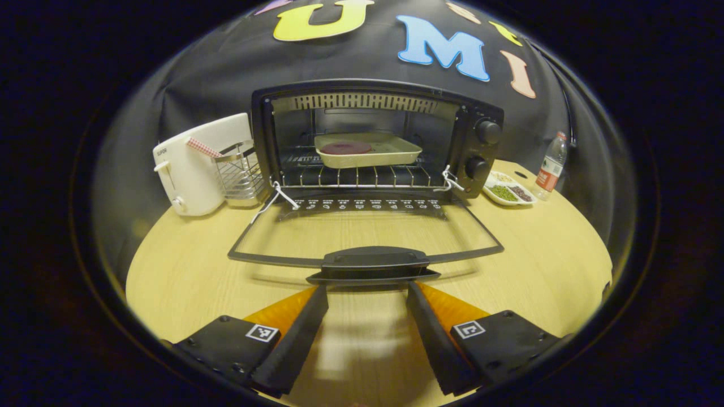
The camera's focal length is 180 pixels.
closest between point x=476, y=295 and point x=481, y=175	point x=476, y=295
point x=220, y=225 depth value	233mm
point x=324, y=307 or point x=273, y=241 farther away	point x=273, y=241
